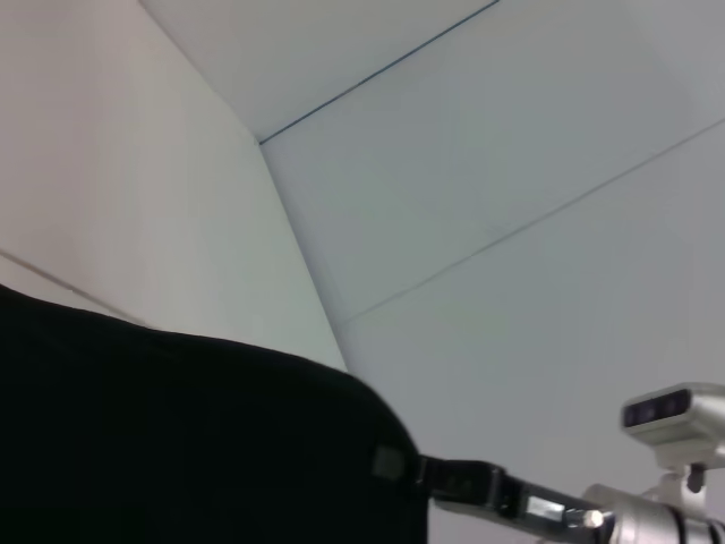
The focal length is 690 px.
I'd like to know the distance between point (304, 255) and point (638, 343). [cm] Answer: ~50.4 centimetres.
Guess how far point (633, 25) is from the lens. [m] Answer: ~1.013 metres.
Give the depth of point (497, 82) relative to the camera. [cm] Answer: ~106.7 centimetres.
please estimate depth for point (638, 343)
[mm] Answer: ~866 millimetres.
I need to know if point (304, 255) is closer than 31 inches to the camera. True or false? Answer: False.
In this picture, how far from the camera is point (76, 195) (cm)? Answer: ~50.0 centimetres.
